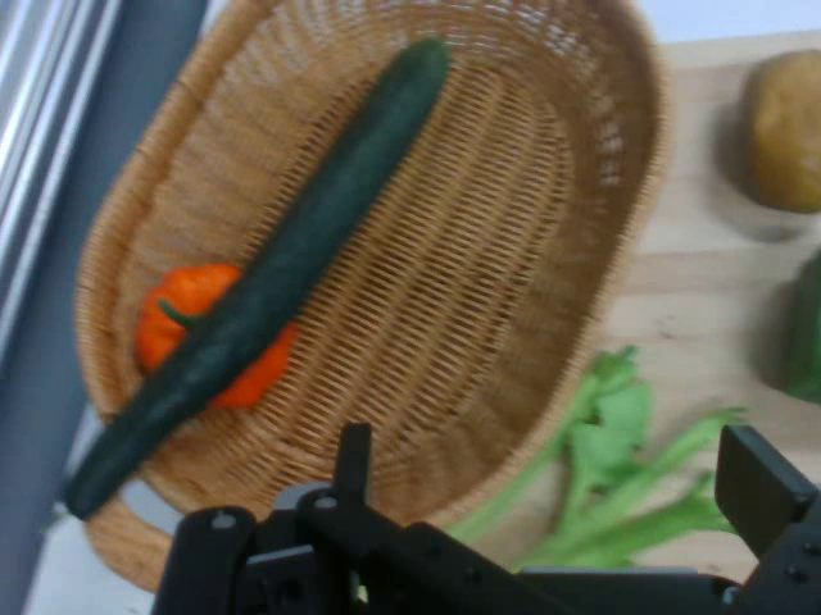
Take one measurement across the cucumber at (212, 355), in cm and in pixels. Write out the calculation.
True size ≈ 32.9 cm
Endpoints: (84, 520), (448, 54)
Size in pixels = sqrt((448 - 84)^2 + (520 - 54)^2) = 591 px
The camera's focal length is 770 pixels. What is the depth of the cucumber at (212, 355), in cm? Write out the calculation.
Depth = focal length * true size / size in pixels = 770 * 32.9 / 591 = 42.9 cm
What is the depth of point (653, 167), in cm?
37.4
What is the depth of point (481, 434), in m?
0.407
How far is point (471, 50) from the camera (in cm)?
49.3
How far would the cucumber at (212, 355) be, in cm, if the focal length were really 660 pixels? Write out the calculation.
Depth = focal length * true size / size in pixels = 660 * 32.9 / 591 = 36.7 cm
